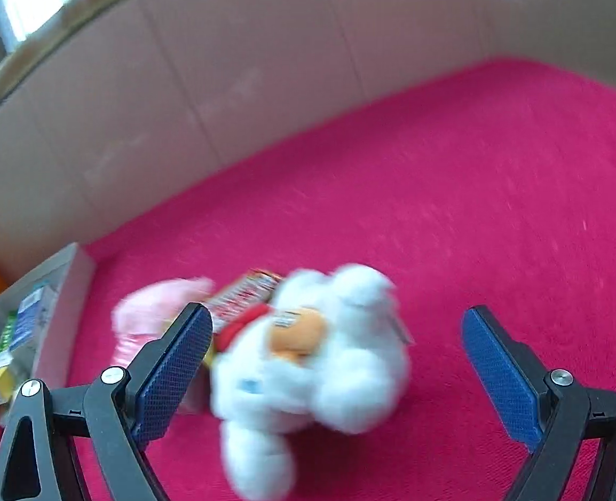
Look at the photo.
Looking at the white plush toy near (320, 376) and point (283, 250), the camera sits closer to the white plush toy near (320, 376).
The photo places point (179, 289) at a depth of 18.9 centimetres.
Taking point (412, 413) as the reference, point (218, 151) is farther away by 24.4 centimetres.
Relative to the camera, point (63, 187) sits at a depth of 35.2 centimetres.
The white plush toy near (320, 376) and point (283, 250) are 14.6 centimetres apart.
The distance between the camera and point (290, 60) comes out to 32.7 centimetres.
Point (290, 60) lies at a distance from point (63, 187) of about 34.3 centimetres.
The distance from point (218, 151) to point (189, 149) is 3.7 centimetres.
